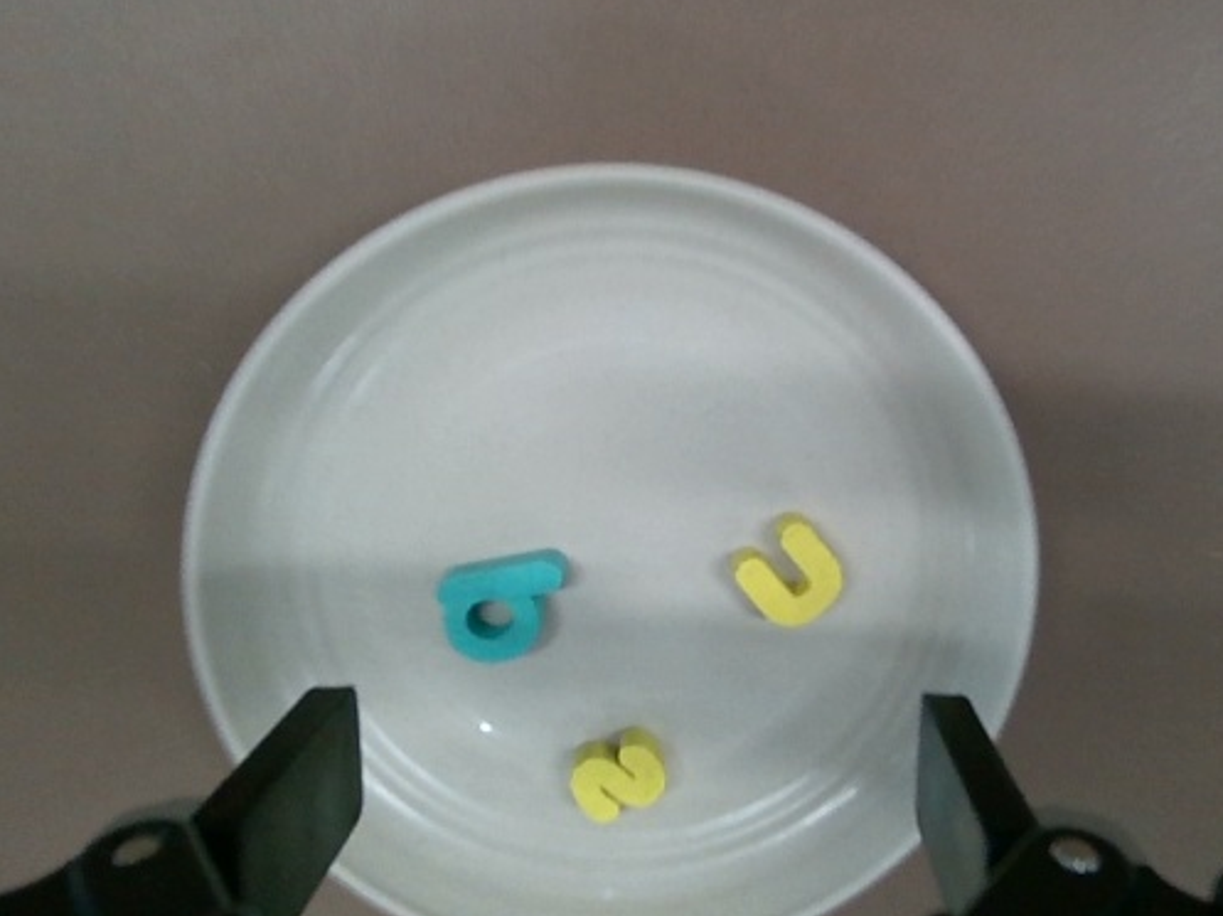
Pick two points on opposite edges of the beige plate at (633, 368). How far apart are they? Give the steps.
Actual size: about 19.7 cm
Opposite edges: (183, 560), (1037, 560)
Size in pixels = 1037 - 183 = 854 px
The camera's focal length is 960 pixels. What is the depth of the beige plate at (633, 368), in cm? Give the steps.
Depth = focal length * actual size / size in pixels = 960 * 19.7 / 854 = 22.1 cm
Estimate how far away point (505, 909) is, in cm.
24.8
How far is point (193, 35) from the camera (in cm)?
22.0
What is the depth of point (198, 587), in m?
0.22
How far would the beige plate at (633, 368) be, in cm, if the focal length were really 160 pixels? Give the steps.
Depth = focal length * actual size / size in pixels = 160 * 19.7 / 854 = 3.7 cm
